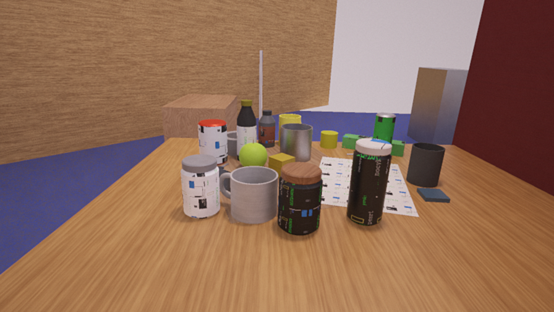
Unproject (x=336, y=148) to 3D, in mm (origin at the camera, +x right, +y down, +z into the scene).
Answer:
(192, -23, 965)

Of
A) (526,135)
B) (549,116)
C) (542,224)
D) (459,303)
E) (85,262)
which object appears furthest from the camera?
(526,135)

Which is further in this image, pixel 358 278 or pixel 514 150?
pixel 514 150

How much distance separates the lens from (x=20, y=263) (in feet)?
1.36

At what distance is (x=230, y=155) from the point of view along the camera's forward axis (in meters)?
0.87

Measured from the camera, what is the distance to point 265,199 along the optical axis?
0.52 metres

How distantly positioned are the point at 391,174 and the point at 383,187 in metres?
0.28

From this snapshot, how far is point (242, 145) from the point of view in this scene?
2.649 feet

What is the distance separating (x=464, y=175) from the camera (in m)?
0.78

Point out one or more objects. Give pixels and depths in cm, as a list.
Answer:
- jar [300, 198]: 46.9 cm
- bottle [245, 125]: 78.8 cm
- tile [433, 195]: 63.7 cm

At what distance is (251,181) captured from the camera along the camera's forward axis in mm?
590

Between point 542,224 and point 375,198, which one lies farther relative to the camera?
point 542,224

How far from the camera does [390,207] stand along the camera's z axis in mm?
598

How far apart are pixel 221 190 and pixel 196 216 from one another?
2.93 inches

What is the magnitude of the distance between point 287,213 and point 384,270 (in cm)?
16.3

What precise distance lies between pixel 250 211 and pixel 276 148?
1.478 ft

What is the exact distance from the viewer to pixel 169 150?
0.90m

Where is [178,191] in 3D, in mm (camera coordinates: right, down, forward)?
(-209, 76, 639)
